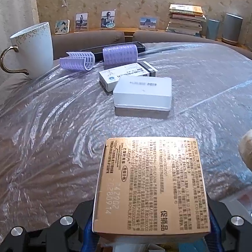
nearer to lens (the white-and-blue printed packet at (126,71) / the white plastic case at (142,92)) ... The white plastic case
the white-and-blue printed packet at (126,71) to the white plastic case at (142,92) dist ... 8.4 centimetres
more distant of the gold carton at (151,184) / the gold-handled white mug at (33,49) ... The gold-handled white mug
